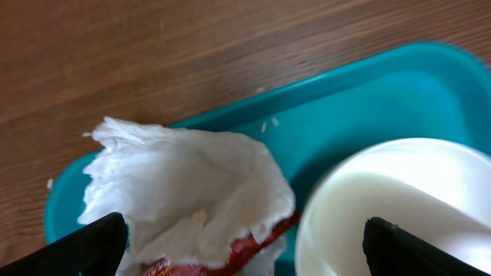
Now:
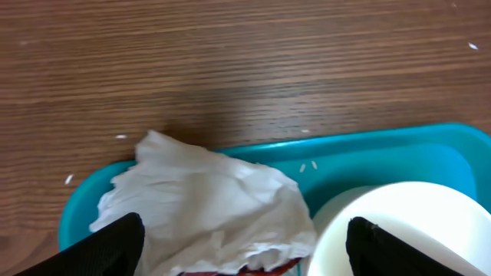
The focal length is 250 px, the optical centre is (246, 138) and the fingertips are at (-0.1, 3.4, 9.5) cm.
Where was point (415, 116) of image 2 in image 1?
[374, 49]
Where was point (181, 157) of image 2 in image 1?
[139, 137]
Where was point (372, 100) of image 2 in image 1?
[323, 42]
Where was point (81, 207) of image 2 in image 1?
[62, 204]
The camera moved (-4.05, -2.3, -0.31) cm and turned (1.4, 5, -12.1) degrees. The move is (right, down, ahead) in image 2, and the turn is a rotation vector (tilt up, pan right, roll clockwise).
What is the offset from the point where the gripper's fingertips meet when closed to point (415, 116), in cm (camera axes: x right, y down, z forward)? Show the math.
Match in image 1: (374, 49)
Lens distortion: small
Without the rotation = (374, 49) rotated by (-1.4, -5, 12.1) degrees = (361, 84)
Disparity in x = 361 - 415 = -54 px
Pixels from centre = 361 - 246 = 115 px
Depth = (focal length * move right - pixels from centre * move ahead) / disparity = (250 * (-4.05) - 115 * (-0.31)) / (-54) = (-1012.5 - (-35.65)) / (-54) = -976.85 / (-54) = 18.1 cm
Right of the camera = (x - centre x) * depth / focal length = (415 - 246) * 18.1 / 250 = 12.2 cm
Down from the camera = (y - centre y) * depth / focal length = (116 - 138) * 18.1 / 250 = -1.6 cm
From the fingertips = (right, down, depth) - fingertips = (12.2, -1.6, 18.1) - (-0.1, 3.4, 9.5) = (12.3, -5.0, 8.6) cm
If I closed now, would that point be between the fingertips? no
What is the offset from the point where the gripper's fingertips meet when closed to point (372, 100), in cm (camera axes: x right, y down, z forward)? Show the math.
Match in image 1: (323, 42)
Lens distortion: small
Without the rotation = (323, 42) rotated by (-1.4, -5, 12.1) degrees = (316, 67)
Disparity in x = 316 - 372 = -56 px
Pixels from centre = 316 - 246 = 70 px
Depth = (focal length * move right - pixels from centre * move ahead) / disparity = (250 * (-4.05) - 70 * (-0.31)) / (-56) = (-1012.5 - (-21.7)) / (-56) = -990.8 / (-56) = 17.7 cm
Right of the camera: about 9.1 cm
Down from the camera: about -2.8 cm
From the fingertips = (right, down, depth) - fingertips = (9.1, -2.8, 17.7) - (-0.1, 3.4, 9.5) = (9.2, -6.2, 8.2) cm
If I closed now, would that point be between the fingertips? no
